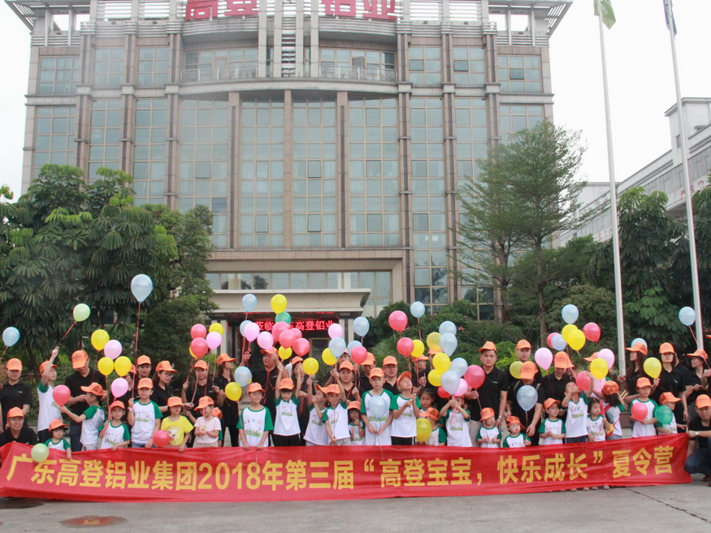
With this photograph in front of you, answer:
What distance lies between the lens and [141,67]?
41.2m

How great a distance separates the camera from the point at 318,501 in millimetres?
7561

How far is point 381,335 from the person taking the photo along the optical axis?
33.2m

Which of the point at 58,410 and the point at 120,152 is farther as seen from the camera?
the point at 120,152

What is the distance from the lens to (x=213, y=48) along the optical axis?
41759mm

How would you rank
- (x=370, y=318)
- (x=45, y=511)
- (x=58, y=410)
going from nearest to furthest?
(x=45, y=511) → (x=58, y=410) → (x=370, y=318)

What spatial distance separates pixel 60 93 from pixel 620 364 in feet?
118

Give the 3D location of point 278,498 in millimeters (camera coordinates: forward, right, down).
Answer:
(7644, -835, 2521)

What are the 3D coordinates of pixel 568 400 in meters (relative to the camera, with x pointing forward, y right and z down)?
(8.14, 2.51, 1.59)

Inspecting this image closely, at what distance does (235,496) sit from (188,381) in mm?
2060

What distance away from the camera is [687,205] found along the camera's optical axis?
17.3 metres

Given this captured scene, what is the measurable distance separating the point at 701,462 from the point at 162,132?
122 ft

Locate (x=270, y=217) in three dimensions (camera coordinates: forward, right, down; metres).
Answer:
(39.73, -4.75, -2.78)

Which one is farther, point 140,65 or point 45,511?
point 140,65

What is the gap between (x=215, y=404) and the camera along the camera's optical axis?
9.12 meters

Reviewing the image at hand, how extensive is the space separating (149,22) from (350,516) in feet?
133

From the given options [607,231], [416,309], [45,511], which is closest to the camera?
[45,511]

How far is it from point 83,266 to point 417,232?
24.2 metres

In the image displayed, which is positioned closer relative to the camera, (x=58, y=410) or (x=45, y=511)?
(x=45, y=511)

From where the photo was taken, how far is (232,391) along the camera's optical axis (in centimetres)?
858

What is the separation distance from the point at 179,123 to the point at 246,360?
108ft

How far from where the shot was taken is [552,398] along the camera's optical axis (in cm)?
822

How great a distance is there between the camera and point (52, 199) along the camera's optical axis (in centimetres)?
1864
